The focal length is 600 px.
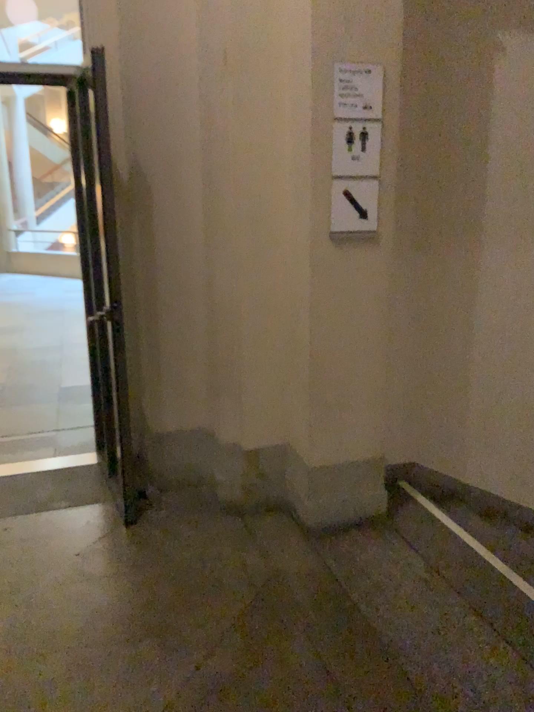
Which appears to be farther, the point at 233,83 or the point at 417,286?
the point at 417,286

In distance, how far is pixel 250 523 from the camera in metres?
2.89

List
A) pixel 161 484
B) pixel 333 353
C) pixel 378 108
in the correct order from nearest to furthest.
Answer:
pixel 378 108
pixel 333 353
pixel 161 484

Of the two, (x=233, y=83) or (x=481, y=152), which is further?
(x=481, y=152)

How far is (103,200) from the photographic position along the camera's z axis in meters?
2.52

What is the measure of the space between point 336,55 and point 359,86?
0.14 m

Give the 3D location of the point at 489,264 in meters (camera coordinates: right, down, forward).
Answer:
(1.19, -0.48, 3.20)

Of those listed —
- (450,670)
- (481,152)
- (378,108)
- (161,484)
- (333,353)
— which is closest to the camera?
(450,670)

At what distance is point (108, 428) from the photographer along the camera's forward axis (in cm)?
315

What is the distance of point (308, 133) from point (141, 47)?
3.06 feet

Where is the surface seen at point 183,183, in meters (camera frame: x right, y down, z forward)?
(-0.41, -0.82, 2.88)

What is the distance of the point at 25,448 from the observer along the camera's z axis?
3770 millimetres

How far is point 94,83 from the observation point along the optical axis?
240 centimetres

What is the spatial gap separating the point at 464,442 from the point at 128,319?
201 centimetres

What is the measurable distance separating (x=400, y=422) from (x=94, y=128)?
2.10 meters

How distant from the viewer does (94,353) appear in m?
2.89

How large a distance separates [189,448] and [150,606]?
1.02 m

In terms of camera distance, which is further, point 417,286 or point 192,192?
point 417,286

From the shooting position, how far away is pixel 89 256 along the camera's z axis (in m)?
2.56

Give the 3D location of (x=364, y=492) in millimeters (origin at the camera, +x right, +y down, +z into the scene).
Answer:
(460, 661, 2850)

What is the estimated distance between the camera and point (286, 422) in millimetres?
2908

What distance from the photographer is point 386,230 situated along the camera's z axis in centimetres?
289

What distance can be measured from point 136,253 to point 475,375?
1964 mm
